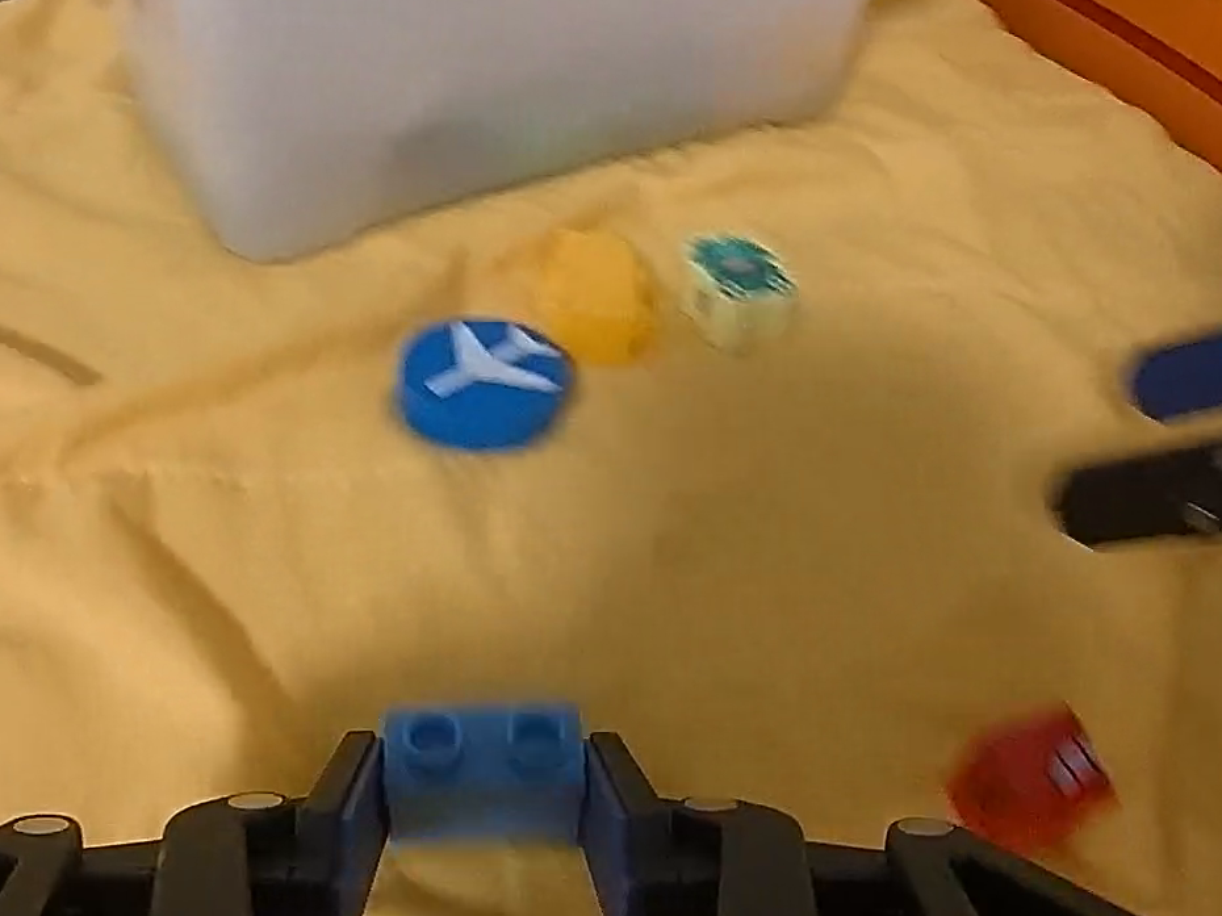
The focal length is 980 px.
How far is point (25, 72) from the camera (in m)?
0.328
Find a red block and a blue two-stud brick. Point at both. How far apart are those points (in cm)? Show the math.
Red block: at (1028, 776), depth: about 14.2 cm
Blue two-stud brick: at (480, 769), depth: about 14.0 cm
Gap in the image plane: about 9.1 cm
Depth gap = 14.2 - 14.0 = 0.2 cm
Distance = sqrt(gap in the image plane^2 + depth gap^2) = sqrt(9.1^2 + 0.2^2) = 9.1 cm
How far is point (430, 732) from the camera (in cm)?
14.4
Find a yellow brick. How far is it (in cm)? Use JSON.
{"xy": [597, 292], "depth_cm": 23.0}
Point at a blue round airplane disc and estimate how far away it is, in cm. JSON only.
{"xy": [484, 384], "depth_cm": 21.5}
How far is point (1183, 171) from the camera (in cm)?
30.6
